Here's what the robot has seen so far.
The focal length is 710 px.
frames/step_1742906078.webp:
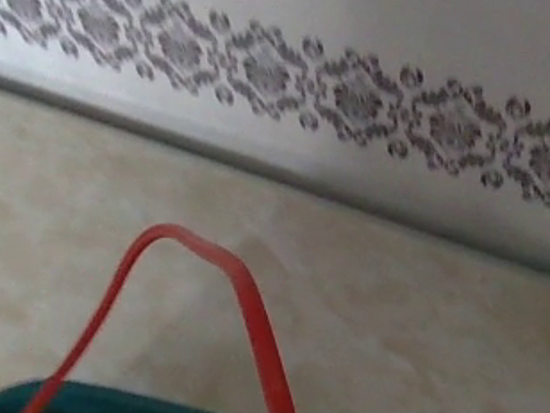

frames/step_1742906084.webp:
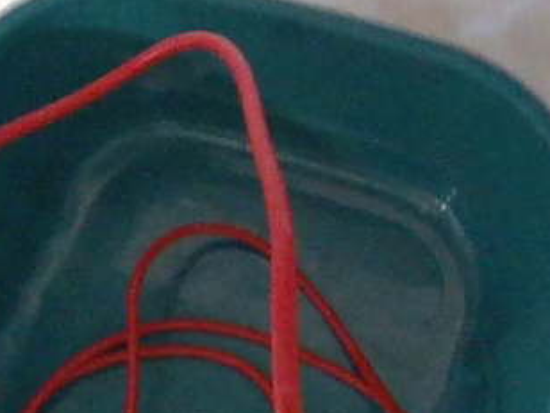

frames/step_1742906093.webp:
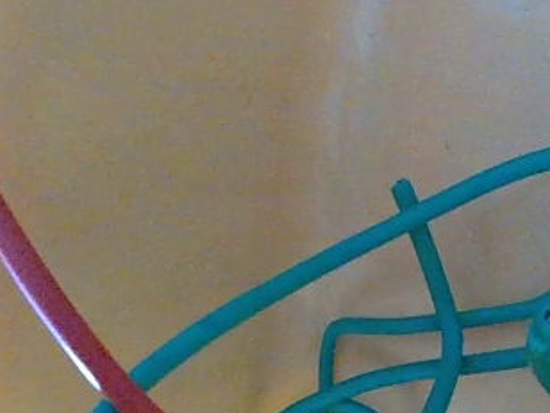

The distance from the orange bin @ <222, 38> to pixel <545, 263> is 58 mm.
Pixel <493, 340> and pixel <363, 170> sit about 35 mm from each other.
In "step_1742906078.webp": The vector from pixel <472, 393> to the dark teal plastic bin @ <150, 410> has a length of 180 mm.
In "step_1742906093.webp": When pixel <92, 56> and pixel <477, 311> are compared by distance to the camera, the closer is pixel <92, 56>.
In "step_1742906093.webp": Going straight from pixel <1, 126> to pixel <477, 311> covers 74 mm.
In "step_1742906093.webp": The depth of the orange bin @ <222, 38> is 102 mm.
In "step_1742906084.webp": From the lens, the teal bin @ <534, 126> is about 164 mm away.
